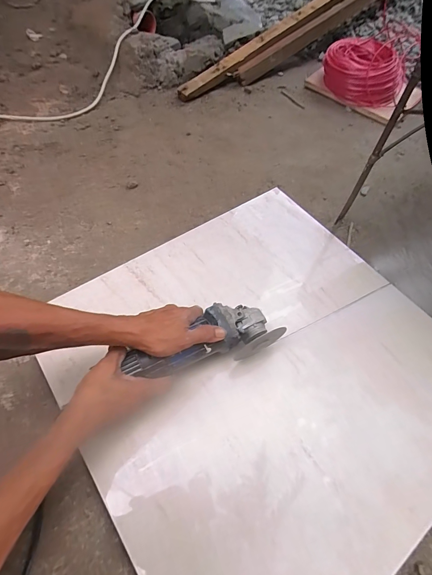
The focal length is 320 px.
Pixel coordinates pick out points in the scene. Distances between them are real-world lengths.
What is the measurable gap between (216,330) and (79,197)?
497 mm

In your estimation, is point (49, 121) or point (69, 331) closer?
point (69, 331)

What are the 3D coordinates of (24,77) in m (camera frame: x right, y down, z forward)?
(-0.587, -0.644, 0.968)

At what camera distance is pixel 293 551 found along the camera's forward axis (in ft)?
1.282

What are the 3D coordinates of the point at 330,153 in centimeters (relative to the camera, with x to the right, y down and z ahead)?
(31.5, -36.9, 86.8)

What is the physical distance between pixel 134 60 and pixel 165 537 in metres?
1.217

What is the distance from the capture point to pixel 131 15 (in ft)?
3.787

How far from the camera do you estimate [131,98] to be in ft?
3.211

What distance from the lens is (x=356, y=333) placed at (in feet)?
1.832

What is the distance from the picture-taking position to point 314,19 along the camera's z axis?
3.662 feet

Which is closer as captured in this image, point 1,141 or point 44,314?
point 44,314

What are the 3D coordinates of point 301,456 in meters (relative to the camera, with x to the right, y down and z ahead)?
(0.121, 0.239, 0.446)

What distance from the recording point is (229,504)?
0.419m

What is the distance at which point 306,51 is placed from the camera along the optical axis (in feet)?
4.029

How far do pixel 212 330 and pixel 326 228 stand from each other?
0.407 m

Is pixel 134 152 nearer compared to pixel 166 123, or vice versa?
pixel 134 152

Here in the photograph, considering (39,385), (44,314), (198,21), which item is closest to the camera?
(44,314)

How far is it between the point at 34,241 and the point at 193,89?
2.234ft

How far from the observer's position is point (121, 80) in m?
1.004

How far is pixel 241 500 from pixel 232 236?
0.459 metres

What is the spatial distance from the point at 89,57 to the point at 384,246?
1067 millimetres

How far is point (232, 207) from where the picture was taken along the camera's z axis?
724 mm

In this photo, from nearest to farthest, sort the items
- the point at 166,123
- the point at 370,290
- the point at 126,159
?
the point at 370,290, the point at 126,159, the point at 166,123
